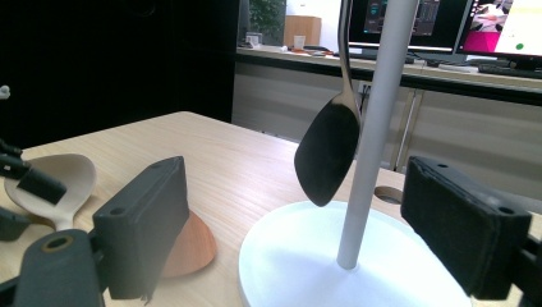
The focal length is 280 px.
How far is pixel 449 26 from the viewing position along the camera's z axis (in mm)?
1402

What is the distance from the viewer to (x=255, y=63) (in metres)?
1.244

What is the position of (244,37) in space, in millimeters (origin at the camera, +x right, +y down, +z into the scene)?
(-176, -817, 1959)

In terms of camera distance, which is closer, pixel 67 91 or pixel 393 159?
pixel 67 91

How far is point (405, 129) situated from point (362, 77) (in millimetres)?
494

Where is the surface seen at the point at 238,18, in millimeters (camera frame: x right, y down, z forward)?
(-146, -628, 1289)

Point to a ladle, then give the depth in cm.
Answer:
(329, 154), 19.7 cm

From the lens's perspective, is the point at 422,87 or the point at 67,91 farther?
the point at 67,91

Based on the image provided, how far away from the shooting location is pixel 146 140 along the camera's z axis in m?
0.536

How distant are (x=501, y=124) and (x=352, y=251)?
1.307 m

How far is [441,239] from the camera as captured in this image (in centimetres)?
8.2

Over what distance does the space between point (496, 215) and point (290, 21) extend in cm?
391.5

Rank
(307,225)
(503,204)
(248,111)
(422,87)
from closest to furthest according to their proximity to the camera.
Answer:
1. (503,204)
2. (307,225)
3. (422,87)
4. (248,111)

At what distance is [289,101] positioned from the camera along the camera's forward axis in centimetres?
161.0

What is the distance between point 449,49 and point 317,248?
62.47 inches

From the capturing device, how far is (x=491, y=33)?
1297 millimetres

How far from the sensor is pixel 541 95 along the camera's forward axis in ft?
2.610

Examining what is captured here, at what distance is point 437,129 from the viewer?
4.253 ft
